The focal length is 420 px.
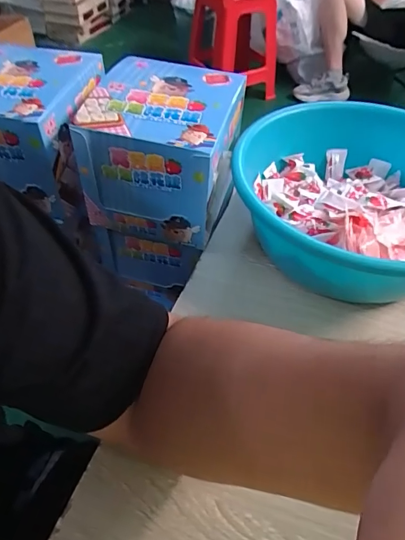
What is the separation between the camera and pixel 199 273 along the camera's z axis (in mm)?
480

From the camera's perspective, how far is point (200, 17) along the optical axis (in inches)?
81.13

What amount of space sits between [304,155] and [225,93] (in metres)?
0.159

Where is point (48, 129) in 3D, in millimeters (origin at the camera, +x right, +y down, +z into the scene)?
(-160, -146, 438)

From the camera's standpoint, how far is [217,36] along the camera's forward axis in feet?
6.840

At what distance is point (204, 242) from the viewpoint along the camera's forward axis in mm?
484

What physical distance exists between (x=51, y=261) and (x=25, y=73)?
325mm

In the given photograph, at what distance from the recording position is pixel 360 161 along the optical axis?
562 millimetres

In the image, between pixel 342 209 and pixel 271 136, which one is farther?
pixel 271 136

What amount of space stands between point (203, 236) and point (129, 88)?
0.572 feet

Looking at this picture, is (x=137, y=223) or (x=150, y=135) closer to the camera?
(x=150, y=135)

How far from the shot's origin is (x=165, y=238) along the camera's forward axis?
0.494m

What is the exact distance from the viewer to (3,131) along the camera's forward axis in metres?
0.436

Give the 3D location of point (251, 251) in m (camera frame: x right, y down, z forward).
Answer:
(0.057, -0.021, 0.497)

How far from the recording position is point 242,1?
1.538 m

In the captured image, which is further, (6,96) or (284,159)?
(284,159)

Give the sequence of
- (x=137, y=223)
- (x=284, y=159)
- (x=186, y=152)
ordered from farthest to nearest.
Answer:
(x=284, y=159) > (x=137, y=223) > (x=186, y=152)

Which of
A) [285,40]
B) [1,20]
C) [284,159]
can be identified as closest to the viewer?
[284,159]

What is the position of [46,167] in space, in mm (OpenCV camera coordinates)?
(-171, -112, 462)

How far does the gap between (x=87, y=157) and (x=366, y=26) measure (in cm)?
170.5

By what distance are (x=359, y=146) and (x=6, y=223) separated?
46.0cm

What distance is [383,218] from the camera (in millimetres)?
459

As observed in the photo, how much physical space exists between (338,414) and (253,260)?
35.3 cm
